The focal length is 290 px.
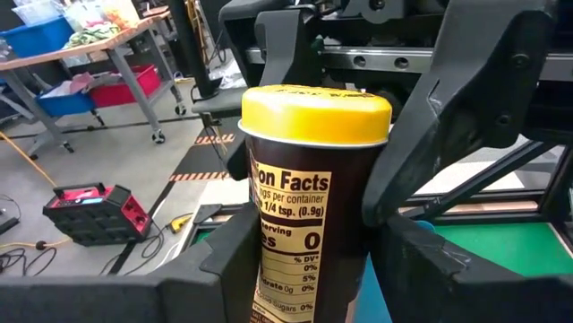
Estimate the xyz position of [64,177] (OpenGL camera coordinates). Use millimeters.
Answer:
(-2186, -126, -2797)

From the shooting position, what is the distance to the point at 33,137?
3.69m

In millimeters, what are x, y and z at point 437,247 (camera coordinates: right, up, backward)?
(36, -20, -69)

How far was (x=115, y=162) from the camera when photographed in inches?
110.60

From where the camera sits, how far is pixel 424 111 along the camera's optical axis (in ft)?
0.28

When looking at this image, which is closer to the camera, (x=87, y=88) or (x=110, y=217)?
(x=110, y=217)

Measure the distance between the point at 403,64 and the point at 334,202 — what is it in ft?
0.27

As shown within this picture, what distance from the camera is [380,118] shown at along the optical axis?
0.08m

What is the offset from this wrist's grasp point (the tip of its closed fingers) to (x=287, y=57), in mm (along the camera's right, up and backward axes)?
(-11, 66, -18)

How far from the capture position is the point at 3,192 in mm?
2800

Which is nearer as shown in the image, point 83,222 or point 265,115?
point 265,115

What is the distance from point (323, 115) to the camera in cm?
7.1

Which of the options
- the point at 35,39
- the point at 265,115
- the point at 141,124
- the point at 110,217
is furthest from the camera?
the point at 141,124

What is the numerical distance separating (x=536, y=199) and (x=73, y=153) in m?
3.86

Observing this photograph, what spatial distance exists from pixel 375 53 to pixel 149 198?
242.7 centimetres

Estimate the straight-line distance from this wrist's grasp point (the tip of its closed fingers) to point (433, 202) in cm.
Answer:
52.7

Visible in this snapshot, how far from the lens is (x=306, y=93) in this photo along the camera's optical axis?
7.5cm

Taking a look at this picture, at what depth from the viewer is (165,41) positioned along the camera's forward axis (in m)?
3.98

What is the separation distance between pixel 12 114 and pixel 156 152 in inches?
75.35

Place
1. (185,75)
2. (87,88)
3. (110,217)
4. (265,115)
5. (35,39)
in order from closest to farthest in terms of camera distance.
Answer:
(265,115)
(110,217)
(35,39)
(87,88)
(185,75)

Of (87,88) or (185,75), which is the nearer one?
(87,88)

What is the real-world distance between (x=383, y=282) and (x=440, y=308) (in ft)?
0.09

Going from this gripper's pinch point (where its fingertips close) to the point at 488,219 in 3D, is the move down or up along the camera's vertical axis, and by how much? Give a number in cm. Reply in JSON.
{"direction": "down", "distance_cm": 8.8}

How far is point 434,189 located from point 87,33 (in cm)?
289.7

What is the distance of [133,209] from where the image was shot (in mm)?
1813

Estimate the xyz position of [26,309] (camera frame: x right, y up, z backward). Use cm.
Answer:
(-3.3, -1.8, -3.6)

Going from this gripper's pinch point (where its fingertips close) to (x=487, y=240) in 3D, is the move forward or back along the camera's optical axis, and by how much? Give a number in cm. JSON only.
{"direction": "forward", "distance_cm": 42.4}
